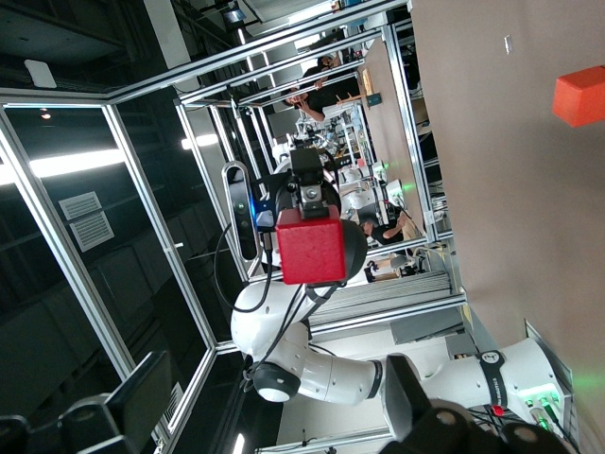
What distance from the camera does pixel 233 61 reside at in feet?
4.385

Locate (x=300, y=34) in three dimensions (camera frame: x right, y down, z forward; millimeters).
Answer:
(-18, -705, 1321)

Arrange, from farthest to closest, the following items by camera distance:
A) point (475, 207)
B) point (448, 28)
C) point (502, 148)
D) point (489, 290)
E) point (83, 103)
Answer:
point (83, 103)
point (489, 290)
point (475, 207)
point (448, 28)
point (502, 148)

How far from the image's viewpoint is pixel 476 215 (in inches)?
42.97

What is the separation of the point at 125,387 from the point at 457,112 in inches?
43.40

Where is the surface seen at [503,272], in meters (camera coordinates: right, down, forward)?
(0.542, 0.121, 0.993)

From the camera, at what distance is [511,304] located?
3.243 feet

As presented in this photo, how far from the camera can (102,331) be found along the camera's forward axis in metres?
1.104

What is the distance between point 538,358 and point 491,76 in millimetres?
636

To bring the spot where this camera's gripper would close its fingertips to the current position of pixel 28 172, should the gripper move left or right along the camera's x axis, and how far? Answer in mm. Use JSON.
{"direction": "left", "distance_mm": 770}

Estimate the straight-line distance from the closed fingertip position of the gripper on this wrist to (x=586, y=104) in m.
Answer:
0.494

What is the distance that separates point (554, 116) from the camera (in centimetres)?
57.3

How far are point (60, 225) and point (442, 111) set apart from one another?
4.025ft

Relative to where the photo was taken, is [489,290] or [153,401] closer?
[153,401]

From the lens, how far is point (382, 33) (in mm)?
1921

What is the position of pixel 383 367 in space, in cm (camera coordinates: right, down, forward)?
(21.2, 37.6, 98.8)

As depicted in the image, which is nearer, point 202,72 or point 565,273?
point 565,273

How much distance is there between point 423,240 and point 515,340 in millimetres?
1182

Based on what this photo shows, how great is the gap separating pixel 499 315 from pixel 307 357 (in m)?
0.644

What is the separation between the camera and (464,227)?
4.182 ft

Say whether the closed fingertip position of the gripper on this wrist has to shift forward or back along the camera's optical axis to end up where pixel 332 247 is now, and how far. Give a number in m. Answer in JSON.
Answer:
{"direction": "forward", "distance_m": 0.220}

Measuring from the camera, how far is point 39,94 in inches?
45.59

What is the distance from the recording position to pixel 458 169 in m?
1.174

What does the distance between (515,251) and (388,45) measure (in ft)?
4.672

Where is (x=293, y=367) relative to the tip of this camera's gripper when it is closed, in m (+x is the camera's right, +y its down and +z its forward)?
(-0.014, 0.234, 0.608)

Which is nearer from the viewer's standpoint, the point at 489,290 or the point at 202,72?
the point at 489,290

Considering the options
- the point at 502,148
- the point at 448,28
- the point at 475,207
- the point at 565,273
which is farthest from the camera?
the point at 475,207
